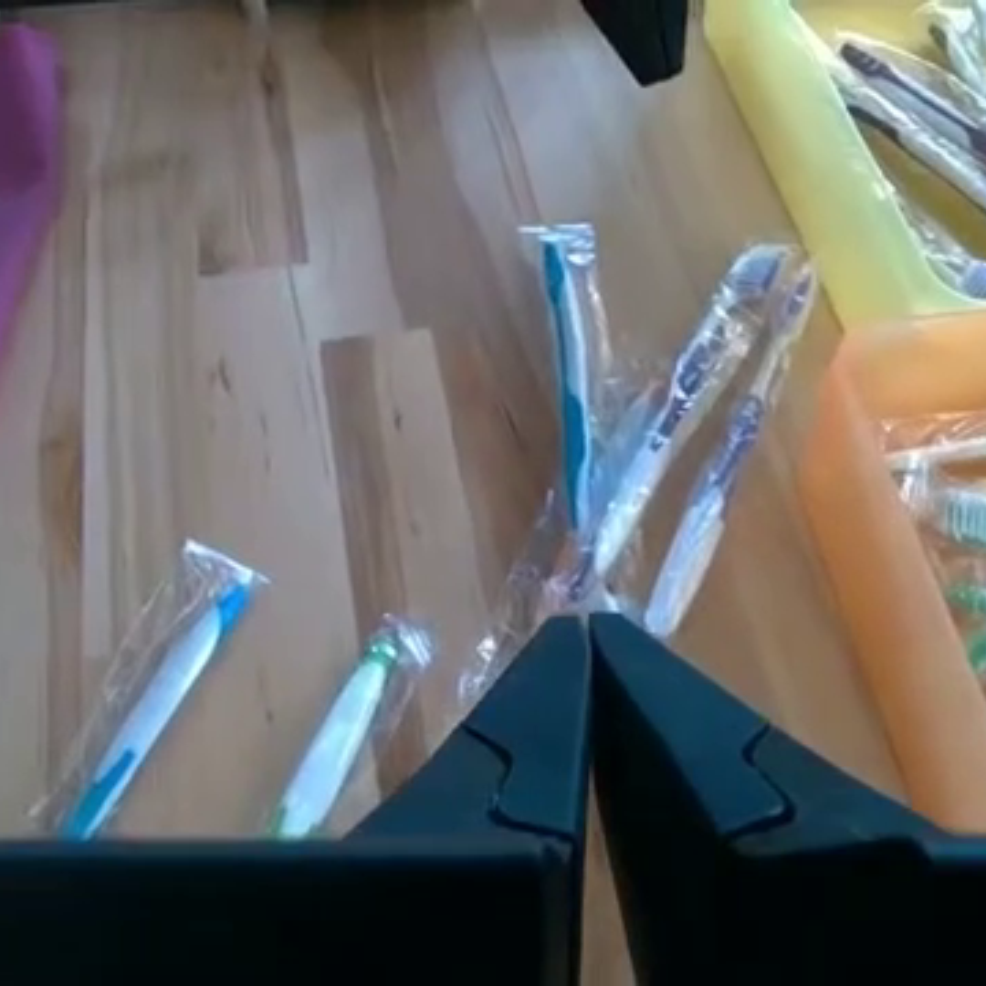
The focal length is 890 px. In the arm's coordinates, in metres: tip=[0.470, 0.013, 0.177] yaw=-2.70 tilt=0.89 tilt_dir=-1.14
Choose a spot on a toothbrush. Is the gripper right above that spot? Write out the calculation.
Toothbrush: pixel (705, 516)
Going straight down, the gripper lands at: (545, 855)
Gap right in the picture ≈ 0.056 m
Gap up in the picture ≈ 0.106 m
Picture right, in the arm's axes = (cos(yaw), sin(yaw)) = (cos(-2.70), sin(-2.70)) = (-0.904, -0.427)
Picture up, in the arm's axes = (-sin(yaw), cos(yaw)) = (0.427, -0.904)
Move = gap right × picture right + gap up × picture up = 0.056 × (-0.904, -0.427) + 0.106 × (0.427, -0.904) = (-0.005, -0.120) m
New position = tip + move = (0.470, 0.013) + (-0.005, -0.120) = (0.465, -0.107) m
Distance to move = √((-0.005)² + (-0.120)²) = 0.120 m
Lined up (within 0.02 m)? 0.120 ≥ 0.02, so no
